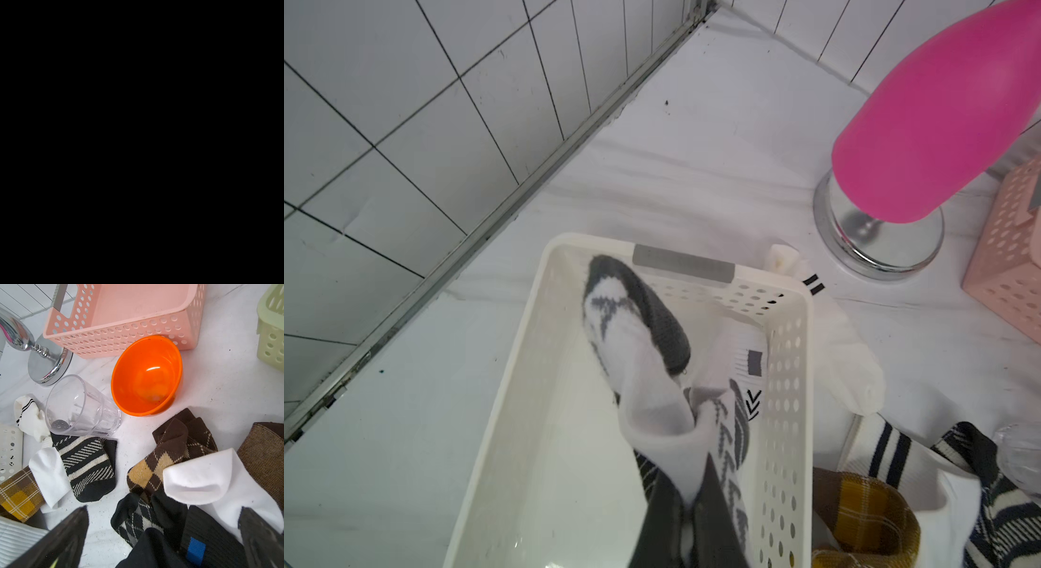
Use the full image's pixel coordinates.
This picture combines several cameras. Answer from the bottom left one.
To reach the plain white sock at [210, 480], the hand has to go right.
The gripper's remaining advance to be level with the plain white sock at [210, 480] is 62 millimetres.
